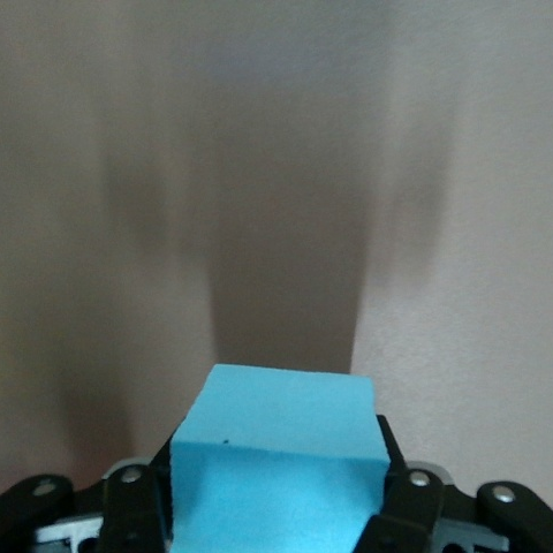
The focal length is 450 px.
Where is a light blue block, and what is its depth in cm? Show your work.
Pixel: (281, 461)
Opposite edges: (172, 459), (388, 459)
Span in pixels = 388 - 172 = 216 px
Actual span ≈ 5.8 cm
Depth = focal length × actual span / span in pixels = 450 × 5.8 / 216 = 12.1 cm
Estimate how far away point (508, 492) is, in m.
0.10
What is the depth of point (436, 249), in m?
0.19
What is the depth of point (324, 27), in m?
0.17
